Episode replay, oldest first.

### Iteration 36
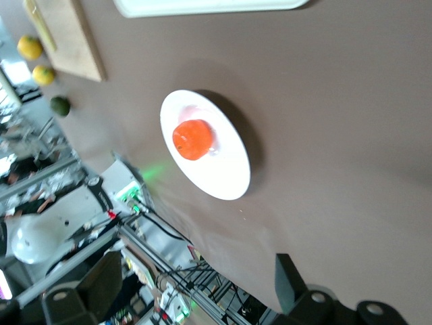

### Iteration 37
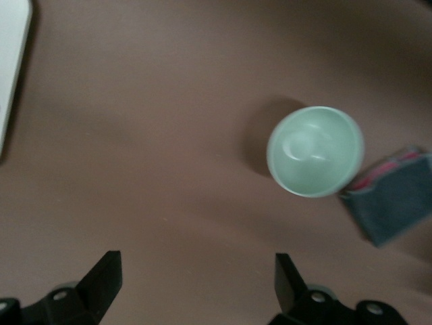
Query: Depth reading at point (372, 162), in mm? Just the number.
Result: 395
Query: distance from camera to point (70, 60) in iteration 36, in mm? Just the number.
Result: 734
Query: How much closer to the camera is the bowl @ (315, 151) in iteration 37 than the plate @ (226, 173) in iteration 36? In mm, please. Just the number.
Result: 100
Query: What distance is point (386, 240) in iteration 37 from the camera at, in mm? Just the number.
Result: 417
